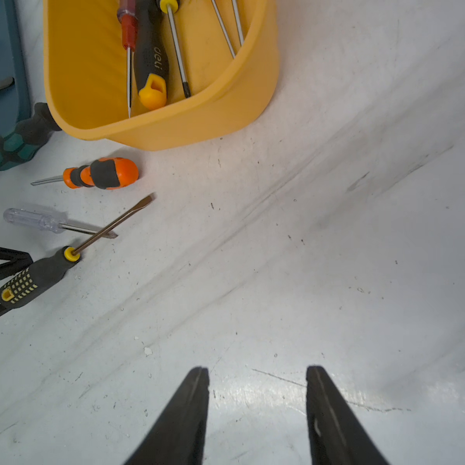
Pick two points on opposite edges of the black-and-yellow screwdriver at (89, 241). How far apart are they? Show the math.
Real size: about 17.6 cm
Edges: (1, 303), (154, 196)
Size in the image = sqrt((154 - 1)^2 + (303 - 196)^2) = 187 px
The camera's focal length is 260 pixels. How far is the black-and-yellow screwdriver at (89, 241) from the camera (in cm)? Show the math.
Depth = focal length * real size / size in the image = 260 * 17.6 / 187 = 24.5 cm
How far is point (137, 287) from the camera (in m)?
0.229
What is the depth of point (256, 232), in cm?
19.1
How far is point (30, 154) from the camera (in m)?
0.277
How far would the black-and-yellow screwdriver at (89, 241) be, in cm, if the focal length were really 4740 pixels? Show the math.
Depth = focal length * real size / size in the image = 4740 * 17.6 / 187 = 446.1 cm
